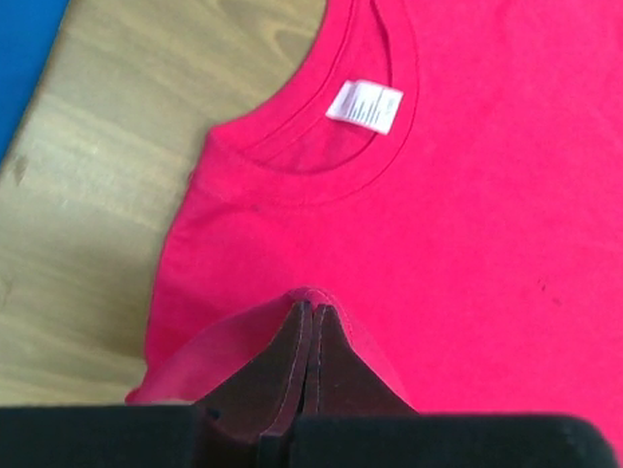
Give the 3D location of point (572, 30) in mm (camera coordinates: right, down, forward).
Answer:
(202, -157, 397)

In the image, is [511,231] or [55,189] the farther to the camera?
[511,231]

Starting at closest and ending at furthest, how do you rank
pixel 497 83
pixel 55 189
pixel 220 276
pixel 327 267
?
pixel 55 189 < pixel 220 276 < pixel 327 267 < pixel 497 83

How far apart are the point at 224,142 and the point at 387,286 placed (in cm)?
13.5

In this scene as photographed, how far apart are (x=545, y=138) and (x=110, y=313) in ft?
1.064

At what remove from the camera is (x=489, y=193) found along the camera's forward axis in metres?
0.370

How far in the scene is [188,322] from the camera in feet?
0.950

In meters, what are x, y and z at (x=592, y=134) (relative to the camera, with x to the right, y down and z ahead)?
(0.225, -0.079, 0.409)

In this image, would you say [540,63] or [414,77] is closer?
[414,77]

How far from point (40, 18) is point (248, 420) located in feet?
0.797

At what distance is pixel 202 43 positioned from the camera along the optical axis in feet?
0.967

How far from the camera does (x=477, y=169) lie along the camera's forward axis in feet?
1.200

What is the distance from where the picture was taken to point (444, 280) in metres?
0.355

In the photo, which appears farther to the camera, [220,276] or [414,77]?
[414,77]

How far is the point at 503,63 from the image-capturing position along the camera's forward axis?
372 millimetres

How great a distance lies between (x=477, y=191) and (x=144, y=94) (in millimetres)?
226

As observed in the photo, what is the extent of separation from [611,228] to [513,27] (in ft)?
0.596

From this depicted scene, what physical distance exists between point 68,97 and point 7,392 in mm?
150

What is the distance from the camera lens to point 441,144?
0.354 meters

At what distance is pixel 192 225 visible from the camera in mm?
293

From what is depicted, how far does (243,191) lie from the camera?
0.300 metres

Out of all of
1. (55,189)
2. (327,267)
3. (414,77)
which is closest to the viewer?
(55,189)

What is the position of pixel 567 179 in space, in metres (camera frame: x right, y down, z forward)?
(0.199, -0.043, 0.399)
